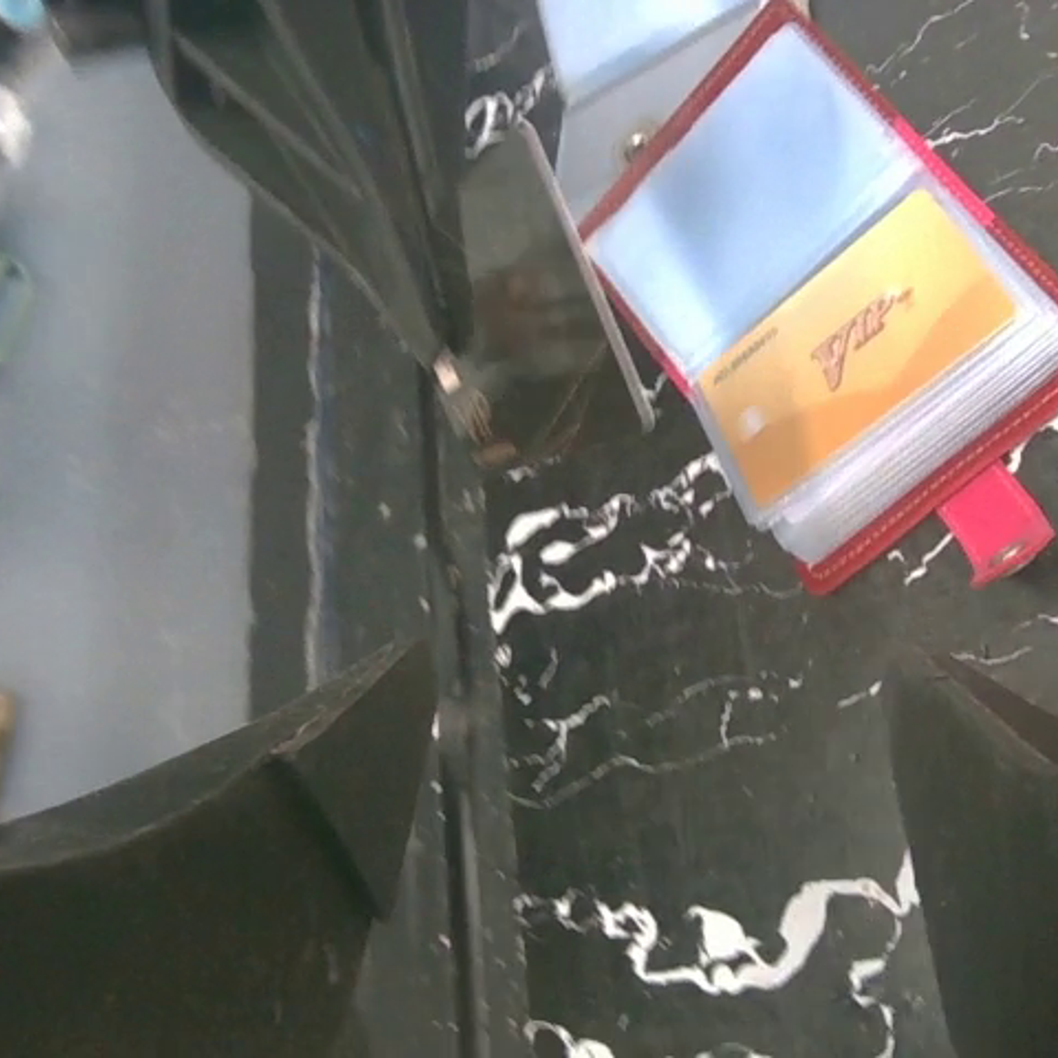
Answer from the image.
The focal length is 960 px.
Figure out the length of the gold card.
approximately 3.4 inches

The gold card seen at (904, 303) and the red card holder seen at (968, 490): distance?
approximately 2.1 inches

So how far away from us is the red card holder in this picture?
approximately 10.0 inches

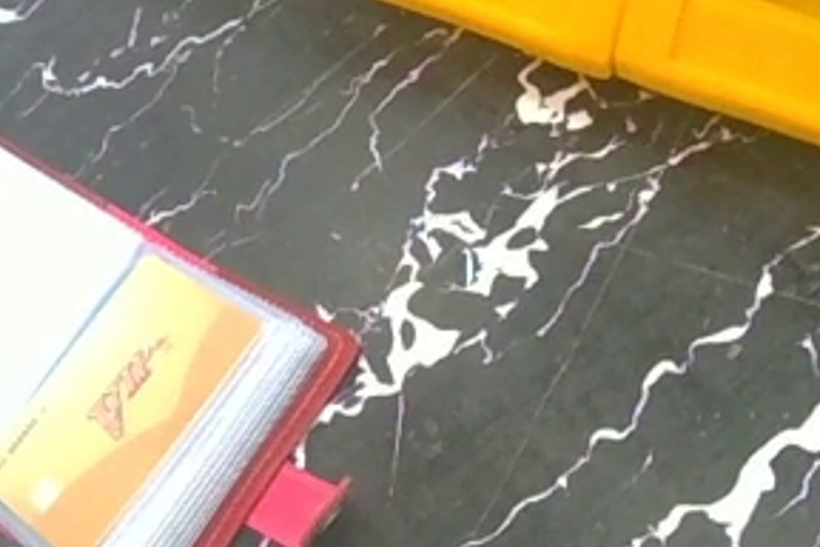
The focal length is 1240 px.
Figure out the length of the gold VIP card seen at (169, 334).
approximately 3.4 inches

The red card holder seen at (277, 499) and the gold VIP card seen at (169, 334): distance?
approximately 2.3 inches

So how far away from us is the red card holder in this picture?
approximately 13.7 inches

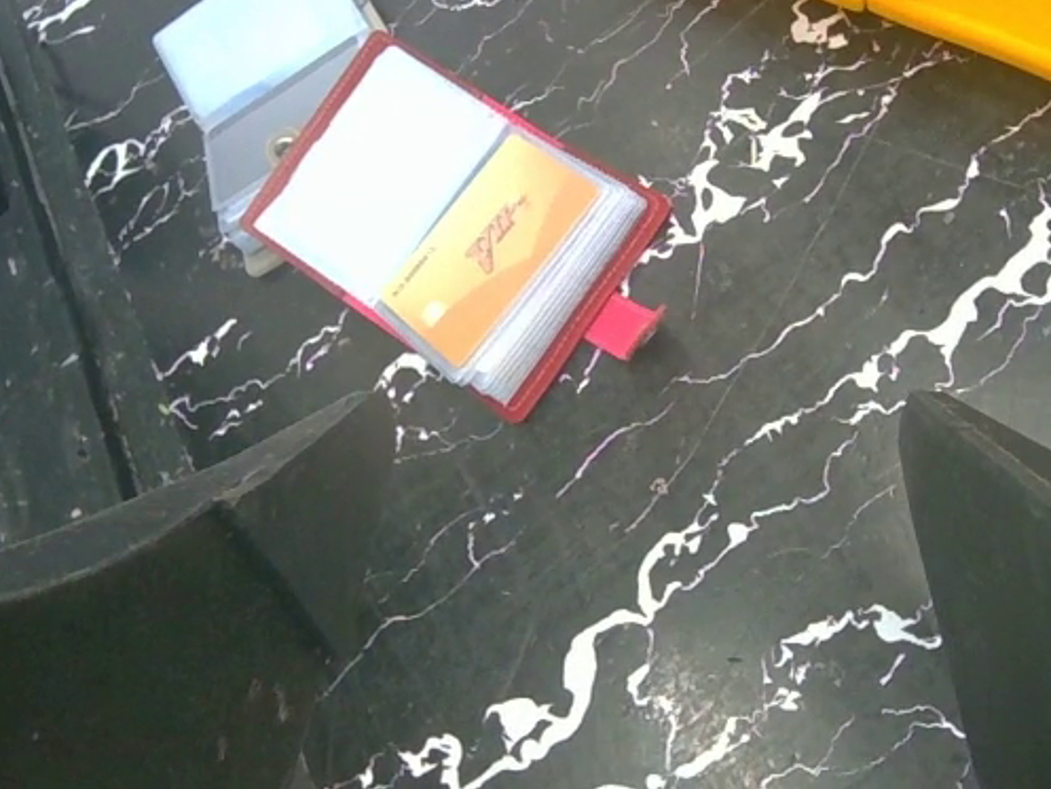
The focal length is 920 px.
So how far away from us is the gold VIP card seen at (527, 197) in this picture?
approximately 14.0 inches

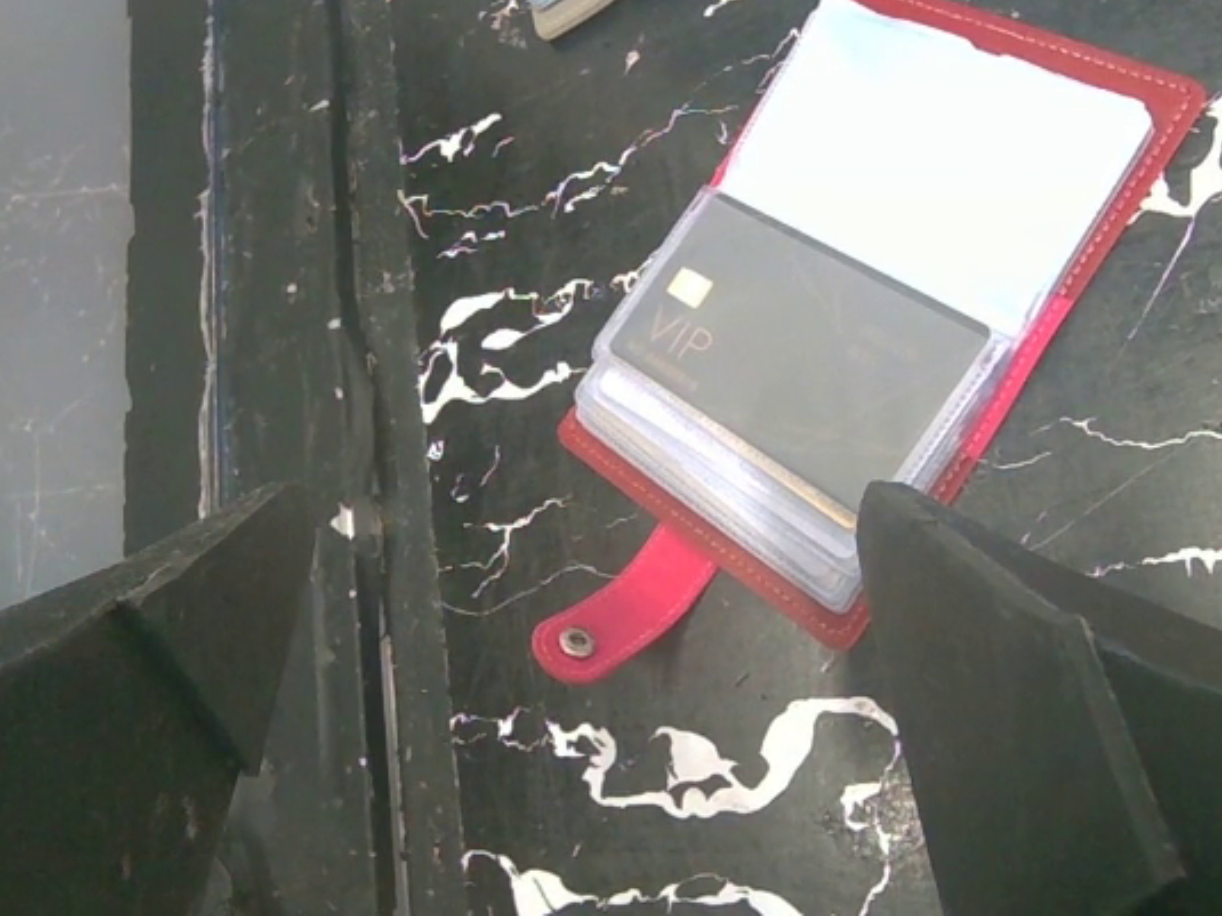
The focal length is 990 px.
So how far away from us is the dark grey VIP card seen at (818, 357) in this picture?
approximately 9.7 inches

